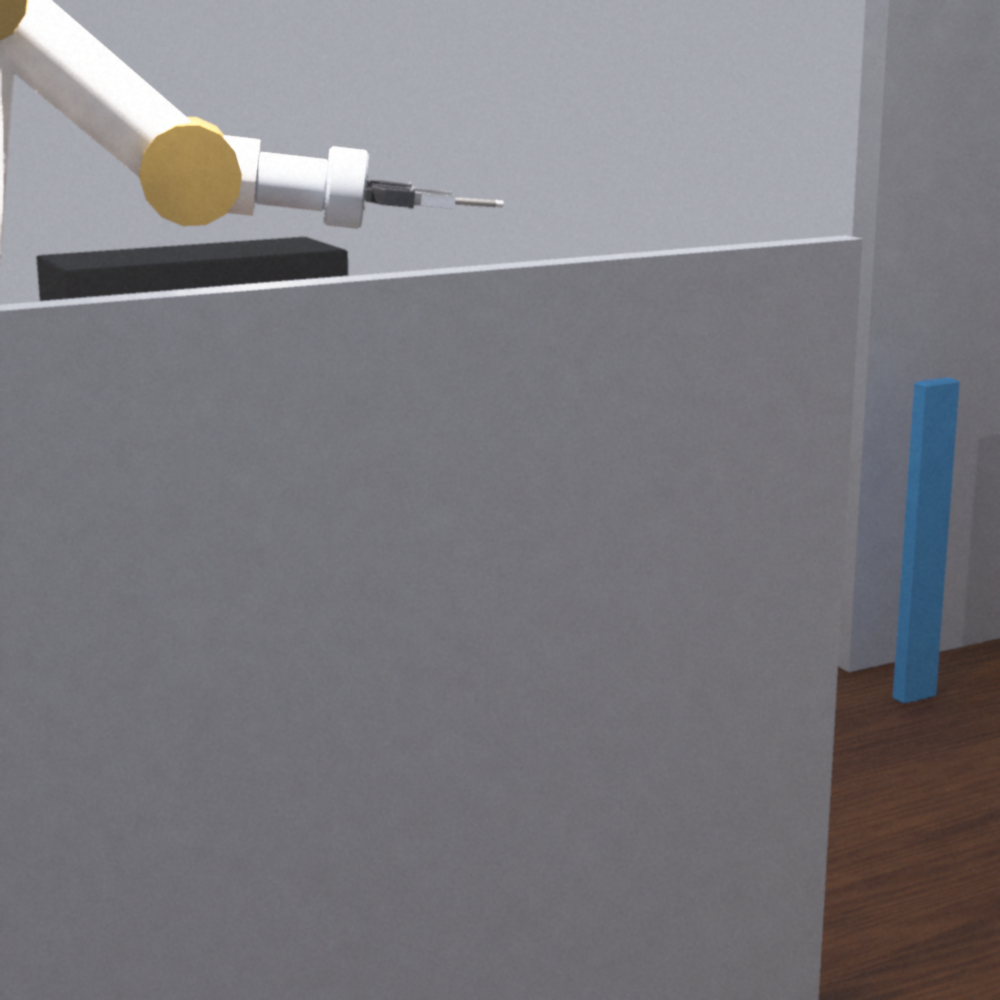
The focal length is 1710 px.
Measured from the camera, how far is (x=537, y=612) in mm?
1219

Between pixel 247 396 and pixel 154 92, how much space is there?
31.10 inches

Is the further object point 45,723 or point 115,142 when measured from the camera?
point 115,142

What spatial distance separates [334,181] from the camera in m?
1.778

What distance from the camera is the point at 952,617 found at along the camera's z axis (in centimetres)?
354.3

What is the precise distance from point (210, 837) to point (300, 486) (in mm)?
244

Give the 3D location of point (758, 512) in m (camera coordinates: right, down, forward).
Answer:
(0.195, 0.009, 1.291)

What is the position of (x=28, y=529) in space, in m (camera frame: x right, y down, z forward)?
(-0.283, 0.018, 1.030)

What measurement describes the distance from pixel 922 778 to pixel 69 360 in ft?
7.471

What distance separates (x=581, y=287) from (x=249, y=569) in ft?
0.968

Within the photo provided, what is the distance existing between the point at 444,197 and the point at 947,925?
138.1cm

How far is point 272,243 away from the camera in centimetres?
371.3

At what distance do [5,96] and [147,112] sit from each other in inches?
5.44

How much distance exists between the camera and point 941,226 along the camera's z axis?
10.714 ft

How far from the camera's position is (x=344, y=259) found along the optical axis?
11.894ft

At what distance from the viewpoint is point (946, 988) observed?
2.357 metres

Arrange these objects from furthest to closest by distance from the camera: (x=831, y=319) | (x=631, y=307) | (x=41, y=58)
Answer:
1. (x=41, y=58)
2. (x=831, y=319)
3. (x=631, y=307)

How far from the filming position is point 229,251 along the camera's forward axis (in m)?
3.599

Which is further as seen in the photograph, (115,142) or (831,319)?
(115,142)

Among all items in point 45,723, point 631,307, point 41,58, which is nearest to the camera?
point 45,723

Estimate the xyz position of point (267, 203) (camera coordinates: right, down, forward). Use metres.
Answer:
(-0.245, -0.312, 1.804)

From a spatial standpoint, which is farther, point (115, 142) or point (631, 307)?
point (115, 142)

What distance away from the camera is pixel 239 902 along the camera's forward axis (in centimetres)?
116.4
